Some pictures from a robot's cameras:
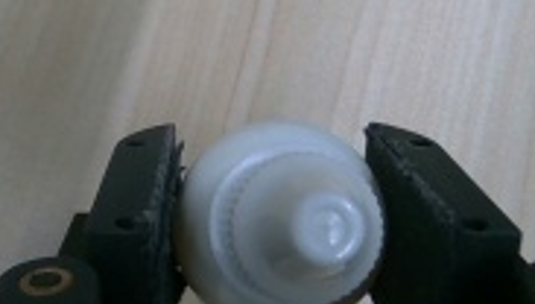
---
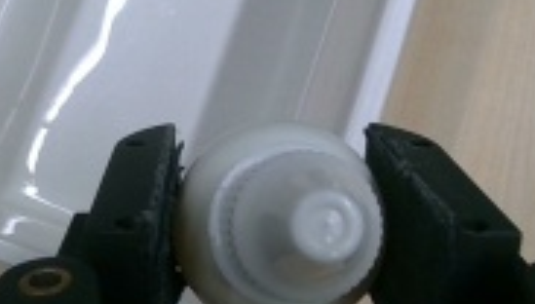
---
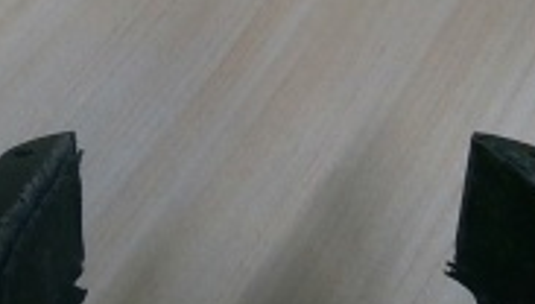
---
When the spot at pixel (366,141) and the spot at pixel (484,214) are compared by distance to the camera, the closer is the spot at pixel (484,214).
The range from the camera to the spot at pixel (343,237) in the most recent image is 0.137m.
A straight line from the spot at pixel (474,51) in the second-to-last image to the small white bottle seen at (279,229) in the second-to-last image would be 0.253m long.
